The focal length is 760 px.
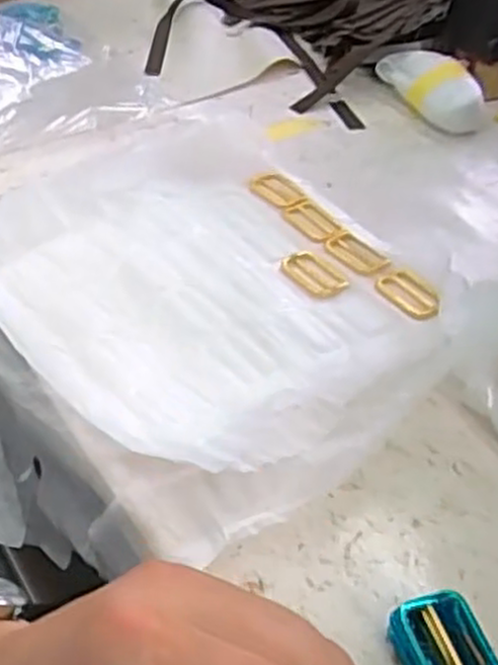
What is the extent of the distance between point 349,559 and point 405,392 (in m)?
0.10

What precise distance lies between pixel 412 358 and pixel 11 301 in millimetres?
250

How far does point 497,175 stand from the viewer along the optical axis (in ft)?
2.17

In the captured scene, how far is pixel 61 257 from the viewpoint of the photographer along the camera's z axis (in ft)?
1.70

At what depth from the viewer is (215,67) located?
2.542 ft

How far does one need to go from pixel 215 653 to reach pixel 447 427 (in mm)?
273

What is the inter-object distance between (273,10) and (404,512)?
2.167 feet

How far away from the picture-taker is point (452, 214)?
633mm

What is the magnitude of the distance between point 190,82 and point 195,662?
2.091 feet

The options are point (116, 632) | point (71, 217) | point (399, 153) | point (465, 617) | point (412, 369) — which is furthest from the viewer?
point (399, 153)

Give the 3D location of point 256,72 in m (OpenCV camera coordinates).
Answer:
(0.005, -0.252, 0.758)

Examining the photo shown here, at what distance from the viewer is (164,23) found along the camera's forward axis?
82.1 centimetres

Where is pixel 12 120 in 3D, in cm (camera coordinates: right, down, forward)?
(-20.3, -18.2, 64.6)

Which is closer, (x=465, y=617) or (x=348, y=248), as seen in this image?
(x=465, y=617)

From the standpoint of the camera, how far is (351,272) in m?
0.54

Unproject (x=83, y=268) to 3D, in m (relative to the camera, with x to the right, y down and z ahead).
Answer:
(-0.112, -0.043, 0.508)

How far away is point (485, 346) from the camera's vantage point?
1.416ft

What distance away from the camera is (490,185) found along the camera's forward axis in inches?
25.66

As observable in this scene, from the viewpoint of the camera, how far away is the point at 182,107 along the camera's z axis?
69.1 centimetres

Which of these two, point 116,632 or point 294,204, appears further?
point 294,204

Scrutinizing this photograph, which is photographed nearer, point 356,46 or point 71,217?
point 71,217

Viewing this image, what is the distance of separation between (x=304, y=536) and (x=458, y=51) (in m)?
0.53

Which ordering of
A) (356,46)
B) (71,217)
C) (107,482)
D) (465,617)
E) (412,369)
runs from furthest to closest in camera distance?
(356,46) > (71,217) > (412,369) > (107,482) > (465,617)
